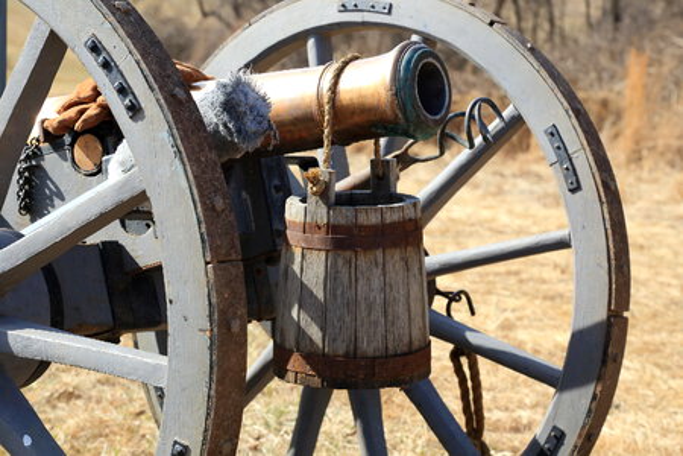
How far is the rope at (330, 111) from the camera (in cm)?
464.8
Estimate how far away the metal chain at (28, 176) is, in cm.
589.5
